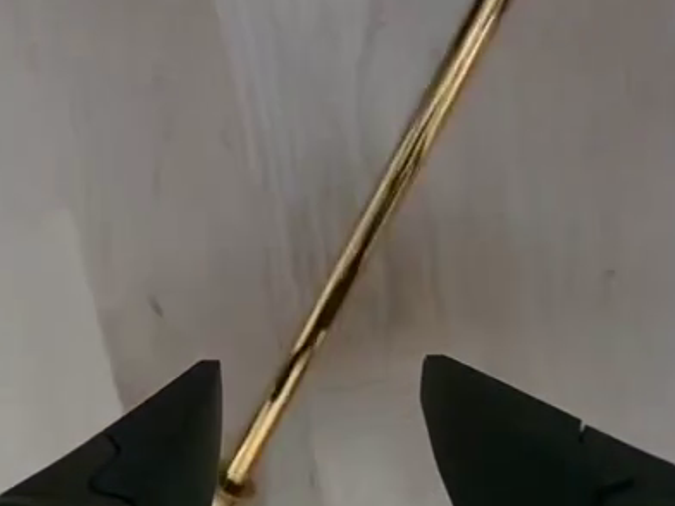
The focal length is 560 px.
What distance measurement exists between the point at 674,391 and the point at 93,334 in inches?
5.42

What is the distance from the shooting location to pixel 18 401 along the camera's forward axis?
0.140 metres

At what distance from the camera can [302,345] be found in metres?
0.135

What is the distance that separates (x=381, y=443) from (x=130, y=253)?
78mm

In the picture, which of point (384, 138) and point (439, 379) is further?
point (384, 138)

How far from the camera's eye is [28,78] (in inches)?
5.20

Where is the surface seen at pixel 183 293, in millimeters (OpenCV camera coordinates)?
(-39, 10, 135)

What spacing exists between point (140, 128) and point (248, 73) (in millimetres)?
29

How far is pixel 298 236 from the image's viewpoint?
5.22 inches

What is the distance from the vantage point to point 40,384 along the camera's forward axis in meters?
0.139

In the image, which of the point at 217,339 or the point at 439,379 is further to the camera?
the point at 217,339

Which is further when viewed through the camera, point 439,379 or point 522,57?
point 522,57

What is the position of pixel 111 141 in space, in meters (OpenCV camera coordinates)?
(-0.056, -0.027, 0.133)

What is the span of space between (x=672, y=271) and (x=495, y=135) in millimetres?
48

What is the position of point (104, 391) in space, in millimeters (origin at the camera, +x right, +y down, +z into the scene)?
(-61, 36, 139)

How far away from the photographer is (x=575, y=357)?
0.132 metres

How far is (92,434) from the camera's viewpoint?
14.0 centimetres

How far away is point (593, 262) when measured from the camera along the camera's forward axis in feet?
0.427

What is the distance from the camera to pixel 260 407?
13.7cm

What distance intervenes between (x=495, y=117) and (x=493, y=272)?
3.4 cm
